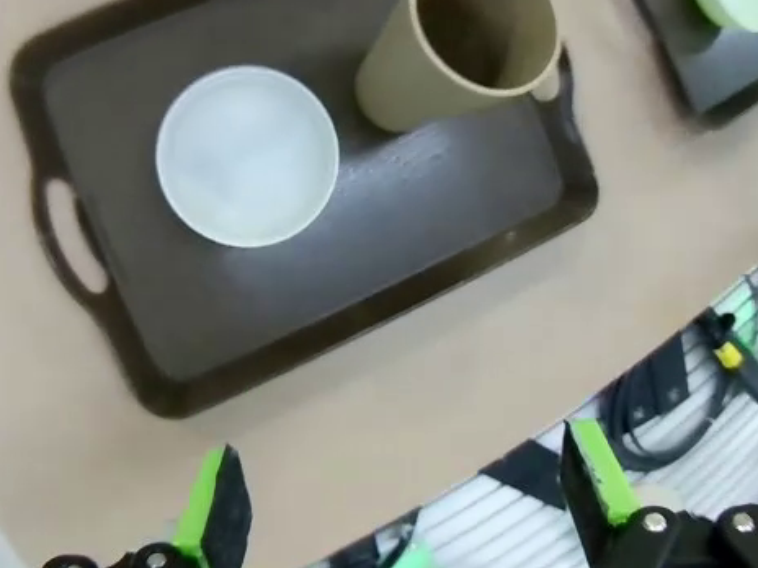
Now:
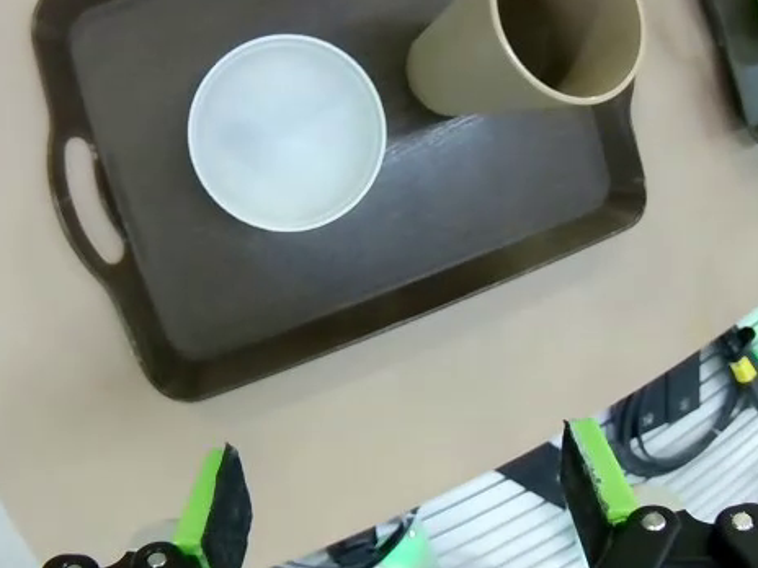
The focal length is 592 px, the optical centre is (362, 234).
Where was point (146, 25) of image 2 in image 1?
[113, 70]
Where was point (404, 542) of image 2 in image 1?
[406, 556]
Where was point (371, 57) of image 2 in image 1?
[321, 84]
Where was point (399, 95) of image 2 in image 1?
[350, 116]
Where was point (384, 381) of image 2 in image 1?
[364, 387]
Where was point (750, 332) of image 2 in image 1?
[731, 318]
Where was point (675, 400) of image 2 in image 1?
[663, 392]
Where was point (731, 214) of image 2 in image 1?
[690, 200]
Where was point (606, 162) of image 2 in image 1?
[557, 161]
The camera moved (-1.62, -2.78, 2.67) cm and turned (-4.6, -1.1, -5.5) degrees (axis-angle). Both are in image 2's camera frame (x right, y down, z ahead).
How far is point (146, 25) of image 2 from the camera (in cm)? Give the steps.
Match in image 1: (113, 70)
Lens distortion: too large to triangulate
Depth by eye ~ 35.4 cm
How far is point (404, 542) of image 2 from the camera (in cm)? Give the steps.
Match in image 1: (406, 556)
Lens distortion: too large to triangulate
Depth by eye ~ 61.7 cm
